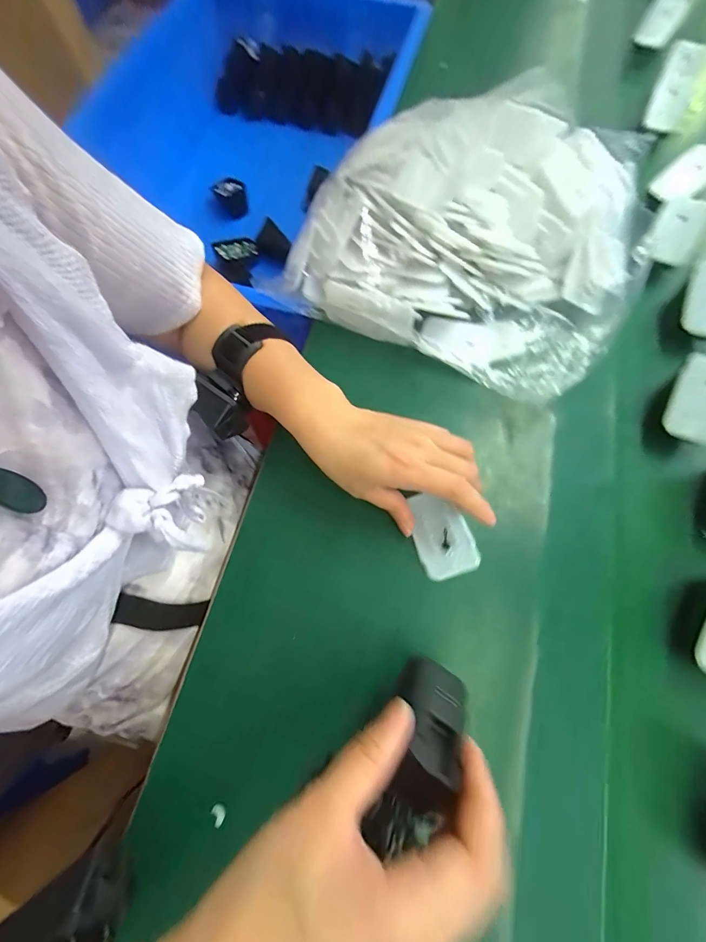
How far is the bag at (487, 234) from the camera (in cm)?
34.8
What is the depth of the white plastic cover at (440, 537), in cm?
28.4
